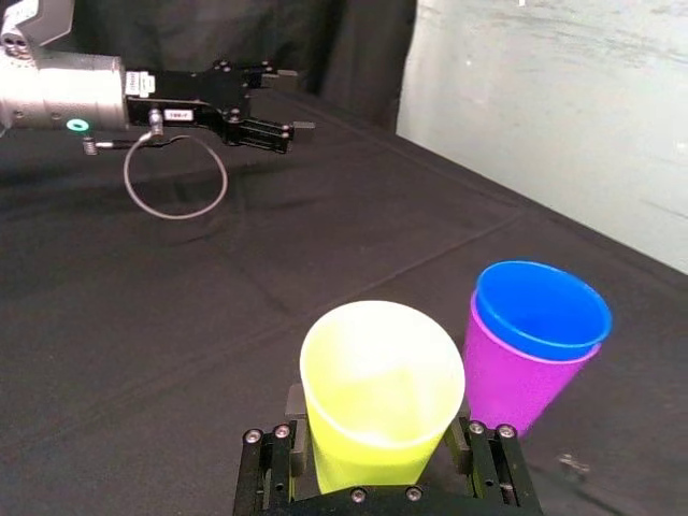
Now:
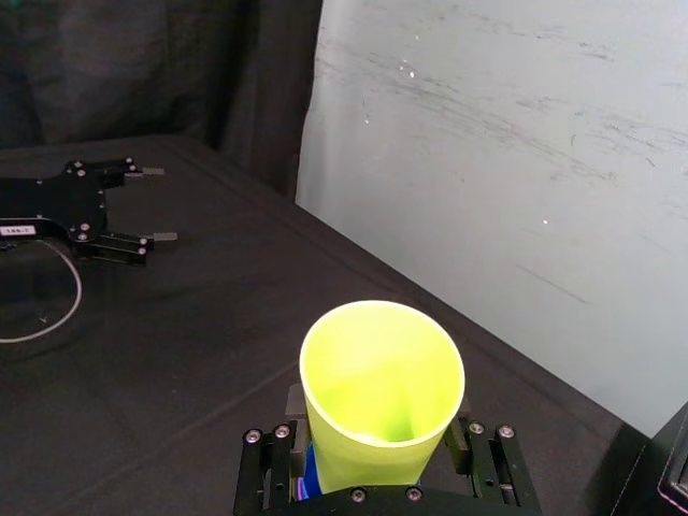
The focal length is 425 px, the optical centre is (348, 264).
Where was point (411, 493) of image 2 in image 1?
on the gripper
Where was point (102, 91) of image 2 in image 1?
[217, 40]
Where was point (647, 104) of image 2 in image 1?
out of view
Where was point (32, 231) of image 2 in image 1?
[190, 117]
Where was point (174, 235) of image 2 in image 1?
[312, 125]
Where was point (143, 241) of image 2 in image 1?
[285, 127]
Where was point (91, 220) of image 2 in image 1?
[240, 106]
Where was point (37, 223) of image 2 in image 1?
[194, 107]
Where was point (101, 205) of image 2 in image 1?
[246, 96]
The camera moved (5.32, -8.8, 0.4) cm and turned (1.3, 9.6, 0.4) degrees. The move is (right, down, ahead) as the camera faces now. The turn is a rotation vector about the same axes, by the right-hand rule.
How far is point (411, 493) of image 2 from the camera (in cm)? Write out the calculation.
Same point in image 1: it moves with the camera, so can't triangulate
Depth by eye ≈ 11.8 cm
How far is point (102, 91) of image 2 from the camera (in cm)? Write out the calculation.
Same point in image 1: (217, 40)
Lens distortion: small
With the camera's turn undone = (217, 40) rotated by (-1.3, -9.6, -0.4) degrees = (134, 38)
Disparity in y = 38 − 91 = -53 px
Pixels from centre = 38 − 264 = -226 px
Depth = (focal length × move down − pixels from centre × move ahead) ÷ disparity = (425 × (-8.8) − (-226) × 0.4) ÷ (-53) = (-3740 − (-90.4)) ÷ (-53) = -3649.6 ÷ (-53) = 68.9 cm
